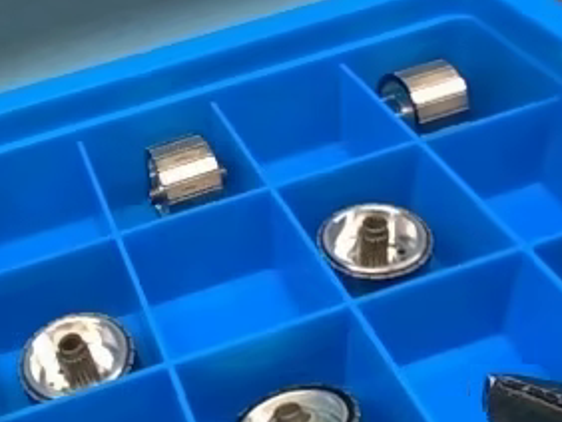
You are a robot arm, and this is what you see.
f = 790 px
Between point (307, 20) and point (2, 56), which is at greater depth?
point (2, 56)
I'd like to know which is nearer the camera: point (28, 184) or point (100, 16).
point (28, 184)
Please tell me whether point (158, 307) or point (367, 333) is farther from the camera.
point (158, 307)
If I'm looking through this camera, how far away is point (52, 152)? In centimetres, please. Digits only.
28.5
Please estimate how far point (100, 16) lies from point (28, 184). In centimetres, please. Digits only.
18.9
What distance separates point (52, 152) from point (2, 56)? In centimetres, please. Digits only.
16.8
Give the 3D distance separating point (158, 307) and point (307, 20). In centimetres, please. Digits only.
12.4
